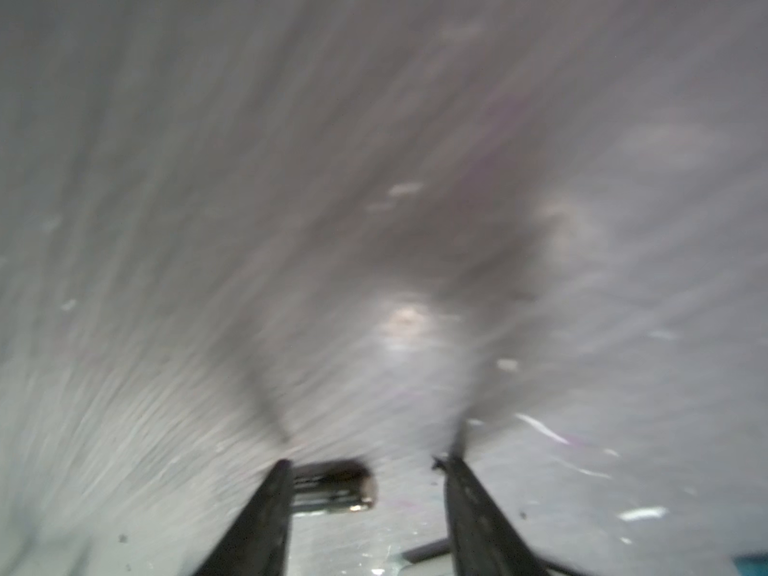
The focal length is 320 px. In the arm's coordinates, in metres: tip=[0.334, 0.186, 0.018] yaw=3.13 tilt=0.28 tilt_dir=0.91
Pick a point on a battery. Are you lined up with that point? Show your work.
Battery: at (330, 486)
Where the gripper would land: (370, 456)
Offset right in the picture: about -0.014 m
Offset up in the picture: about -0.018 m
Picture right, in the arm's axes = (cos(yaw), sin(yaw)) = (cos(3.13), sin(3.13)) = (-1.000, 0.012)
Picture up, in the arm's axes = (-sin(yaw), cos(yaw)) = (-0.012, -1.000)
Move = offset right * picture right + offset up * picture up = -0.014 * (-1.000, 0.012) + (-0.018) * (-0.012, -1.000) = (0.014, 0.018) m
New position = tip + move = (0.334, 0.186) + (0.014, 0.018) = (0.348, 0.204) m
Distance to move = sqrt(0.014^2 + 0.018^2) = 0.023 m
Lined up (within 0.02 m)? 0.023 >= 0.02, so no
